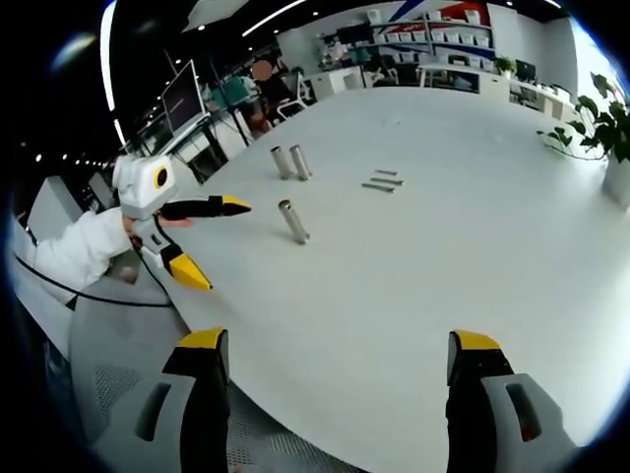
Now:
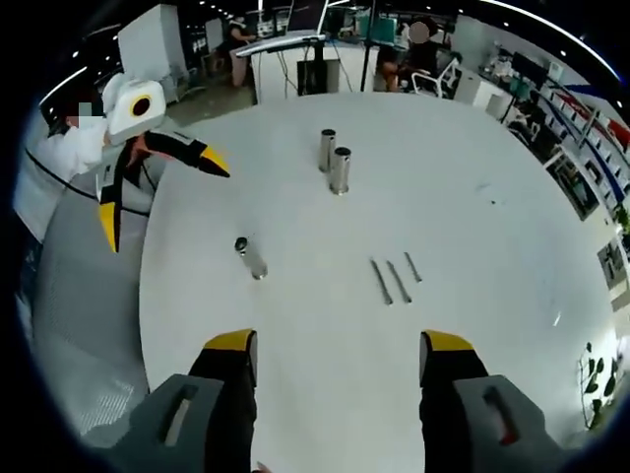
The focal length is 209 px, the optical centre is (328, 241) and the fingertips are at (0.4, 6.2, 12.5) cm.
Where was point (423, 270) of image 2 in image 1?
[393, 168]
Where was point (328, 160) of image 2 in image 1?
[286, 169]
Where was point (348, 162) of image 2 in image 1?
[302, 151]
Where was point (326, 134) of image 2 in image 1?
[275, 150]
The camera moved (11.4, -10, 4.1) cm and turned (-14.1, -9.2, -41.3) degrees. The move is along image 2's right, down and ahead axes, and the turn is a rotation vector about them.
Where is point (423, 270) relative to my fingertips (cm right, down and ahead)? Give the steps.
Match in image 1: (393, 168)
Lens distortion: small
With the camera's turn undone = (393, 168) rotated by (14.1, 9.2, 41.3) degrees = (497, 188)
Parallax in y = 188 - 270 = -82 px
Pixels from centre = 188 - 241 = -53 px
Depth = (focal length · move down - pixels from centre · move ahead) / parallax = (209 · (-10) - (-53) · 4.1) / (-82) = (-2090 - (-217.3)) / (-82) = -1872.7 / (-82) = 22.8 cm
Right of the camera ≈ 11.3 cm
Down from the camera ≈ 3.5 cm
From the fingertips = (right, down, depth) - fingertips = (11.3, 3.5, 22.8) - (0.4, 6.2, 12.5) = (10.9, -2.7, 10.3) cm
Between the fingers? no
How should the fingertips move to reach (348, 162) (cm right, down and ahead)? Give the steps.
Match in image 1: (302, 151)
Lens distortion: small
With the camera's turn undone = (302, 151) rotated by (14.1, 9.2, 41.3) degrees = (429, 102)
Parallax in x = 429 - 348 = 81 px
Pixels from centre = 429 - 328 = 101 px
Depth = (focal length · move right - pixels from centre · move ahead) / parallax = (209 · 11.4 - 101 · 4.1) / 81 = (2382.6 - 414.1) / 81 = 1968.5 / 81 = 24.3 cm
Right of the camera ≈ 2.6 cm
Down from the camera ≈ -9.7 cm
From the fingertips = (right, down, depth) - fingertips = (2.6, -9.7, 24.3) - (0.4, 6.2, 12.5) = (2.2, -15.9, 11.8) cm
Between the fingers? no
